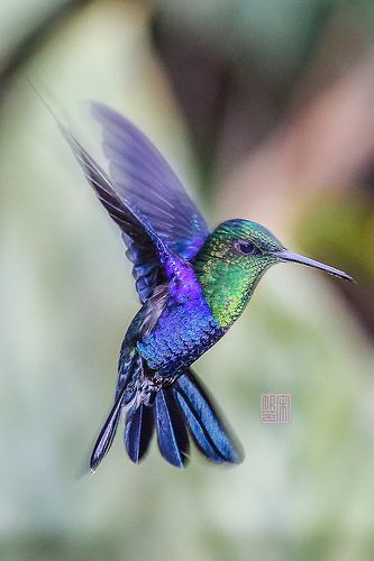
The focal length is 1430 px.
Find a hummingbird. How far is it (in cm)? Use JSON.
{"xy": [172, 294], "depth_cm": 35.7}
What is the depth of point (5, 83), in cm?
38.5
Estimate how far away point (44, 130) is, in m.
0.39
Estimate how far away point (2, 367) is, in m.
0.39
